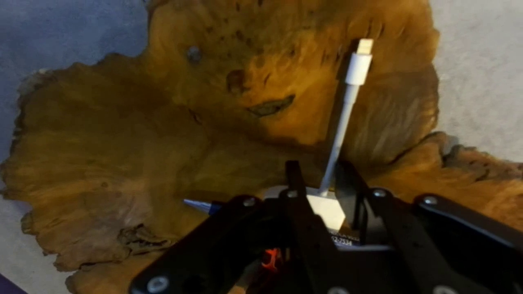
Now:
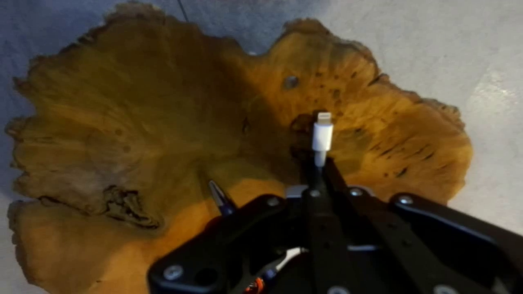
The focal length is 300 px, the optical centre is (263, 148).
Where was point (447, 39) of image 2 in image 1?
out of view
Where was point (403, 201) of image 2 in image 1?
on the gripper
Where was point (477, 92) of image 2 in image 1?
out of view
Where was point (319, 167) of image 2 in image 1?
moved
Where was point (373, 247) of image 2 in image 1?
on the gripper
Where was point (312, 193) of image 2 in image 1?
on the gripper
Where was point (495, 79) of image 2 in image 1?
out of view
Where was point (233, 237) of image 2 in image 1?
on the gripper
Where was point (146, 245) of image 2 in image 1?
hidden
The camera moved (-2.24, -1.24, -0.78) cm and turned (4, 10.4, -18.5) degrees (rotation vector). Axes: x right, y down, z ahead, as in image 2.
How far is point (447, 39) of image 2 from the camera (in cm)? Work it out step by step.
Match in image 1: out of view, so can't triangulate
Estimated depth ≈ 18.3 cm
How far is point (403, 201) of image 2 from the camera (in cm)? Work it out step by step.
Match in image 1: it moves with the camera, so can't triangulate
Estimated depth ≈ 11.9 cm
